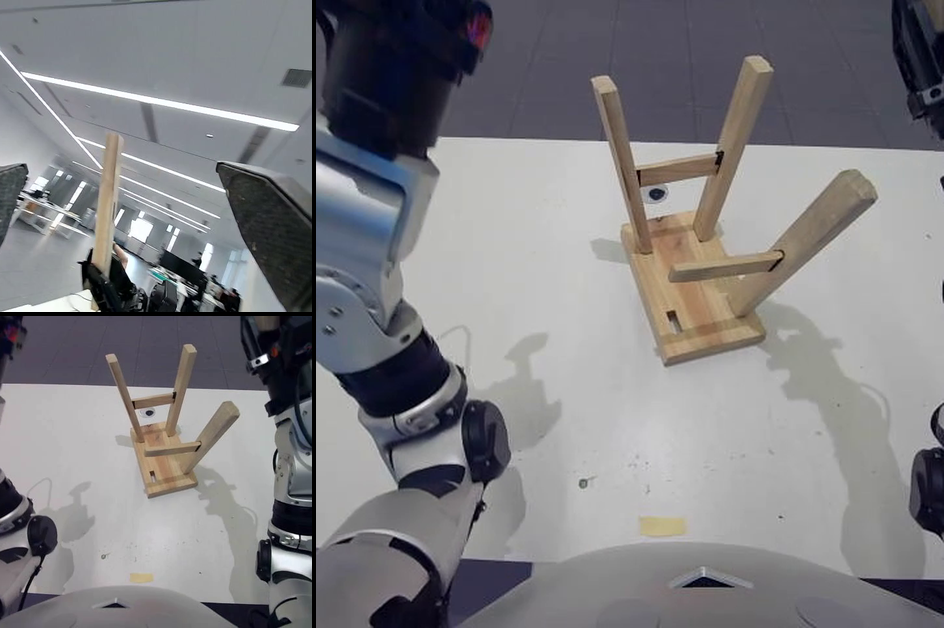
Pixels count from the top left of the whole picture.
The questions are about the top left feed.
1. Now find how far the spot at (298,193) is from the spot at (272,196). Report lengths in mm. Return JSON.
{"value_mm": 7}
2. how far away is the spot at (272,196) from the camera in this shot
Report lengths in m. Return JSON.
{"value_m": 0.064}
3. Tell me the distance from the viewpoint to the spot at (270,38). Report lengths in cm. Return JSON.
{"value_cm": 153.8}
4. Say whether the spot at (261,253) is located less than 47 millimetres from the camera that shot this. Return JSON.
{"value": false}
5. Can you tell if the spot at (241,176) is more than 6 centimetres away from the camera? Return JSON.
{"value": true}
